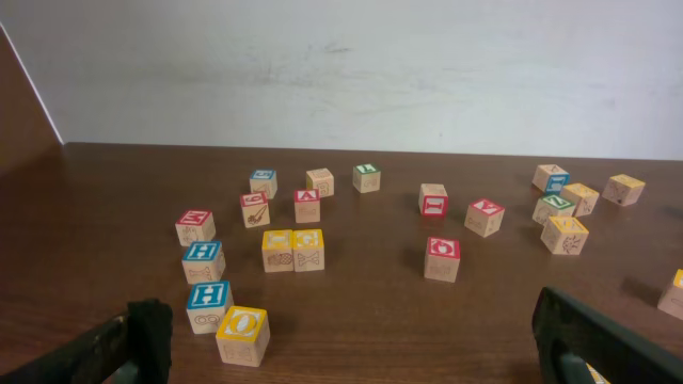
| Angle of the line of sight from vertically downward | 61° |
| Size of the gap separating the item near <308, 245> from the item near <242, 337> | 0.081 metres |
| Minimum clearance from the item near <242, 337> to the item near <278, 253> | 0.077 metres |
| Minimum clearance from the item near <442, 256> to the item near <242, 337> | 0.163 metres |
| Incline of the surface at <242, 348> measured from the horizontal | 90° |
